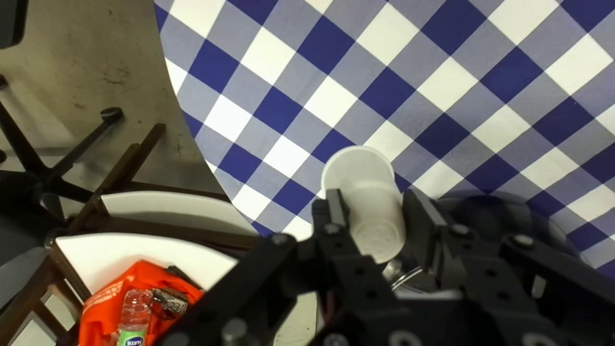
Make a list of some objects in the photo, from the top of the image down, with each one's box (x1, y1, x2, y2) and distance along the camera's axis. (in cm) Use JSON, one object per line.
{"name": "black office chair", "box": [0, 0, 123, 313], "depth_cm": 104.1}
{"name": "orange plastic bag", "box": [79, 261, 203, 346], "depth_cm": 86.7}
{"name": "clear plastic bottle", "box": [117, 289, 151, 346], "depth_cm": 89.5}

